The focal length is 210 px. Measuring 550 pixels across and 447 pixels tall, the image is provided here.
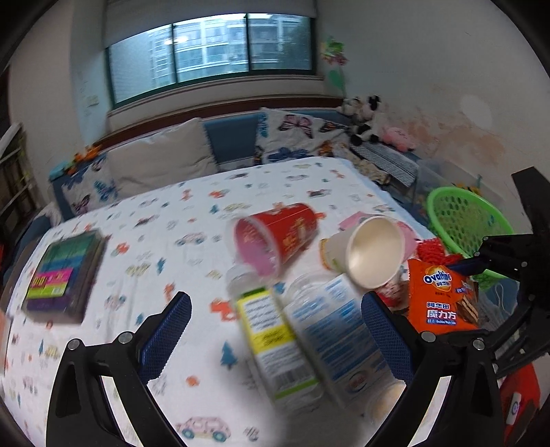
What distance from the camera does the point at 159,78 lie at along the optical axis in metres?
1.347

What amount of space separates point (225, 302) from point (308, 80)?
7.020 feet

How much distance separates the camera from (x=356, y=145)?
48.77 inches

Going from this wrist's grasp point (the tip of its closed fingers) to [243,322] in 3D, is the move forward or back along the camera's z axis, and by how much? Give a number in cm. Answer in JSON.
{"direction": "forward", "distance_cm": 4.4}

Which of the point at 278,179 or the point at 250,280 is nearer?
the point at 250,280

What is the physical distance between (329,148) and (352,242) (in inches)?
44.54

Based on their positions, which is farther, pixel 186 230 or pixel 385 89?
pixel 385 89

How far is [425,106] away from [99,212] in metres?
1.572

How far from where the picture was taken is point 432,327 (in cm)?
11.1

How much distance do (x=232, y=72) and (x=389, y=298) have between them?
2145mm

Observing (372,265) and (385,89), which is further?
(385,89)

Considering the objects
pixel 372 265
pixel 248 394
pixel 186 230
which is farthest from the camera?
pixel 186 230

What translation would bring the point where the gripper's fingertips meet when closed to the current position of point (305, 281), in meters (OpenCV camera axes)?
(0.041, 0.026, 0.139)

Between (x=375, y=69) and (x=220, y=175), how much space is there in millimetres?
1396

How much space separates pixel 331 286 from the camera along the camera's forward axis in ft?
0.579

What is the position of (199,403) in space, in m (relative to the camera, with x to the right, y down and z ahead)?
(-0.075, 0.170, 0.152)

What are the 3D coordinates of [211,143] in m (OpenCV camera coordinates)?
(-0.364, -0.527, 1.121)

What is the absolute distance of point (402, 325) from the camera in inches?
2.86

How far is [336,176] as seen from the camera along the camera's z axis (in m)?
0.503

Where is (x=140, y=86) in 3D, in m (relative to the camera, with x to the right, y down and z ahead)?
(-1.257, -1.388, 1.314)

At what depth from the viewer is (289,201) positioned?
1.375 ft

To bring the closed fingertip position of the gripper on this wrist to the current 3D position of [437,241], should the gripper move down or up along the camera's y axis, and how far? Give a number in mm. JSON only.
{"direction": "up", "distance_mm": 22}

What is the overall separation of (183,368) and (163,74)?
2.200 m

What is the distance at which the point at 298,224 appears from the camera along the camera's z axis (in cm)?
27.1

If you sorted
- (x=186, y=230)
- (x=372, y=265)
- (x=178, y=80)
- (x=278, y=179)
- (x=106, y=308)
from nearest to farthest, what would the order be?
(x=372, y=265) → (x=106, y=308) → (x=186, y=230) → (x=278, y=179) → (x=178, y=80)

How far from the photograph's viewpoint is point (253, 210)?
1.314 ft

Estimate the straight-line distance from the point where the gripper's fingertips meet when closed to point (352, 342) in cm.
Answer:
8.8
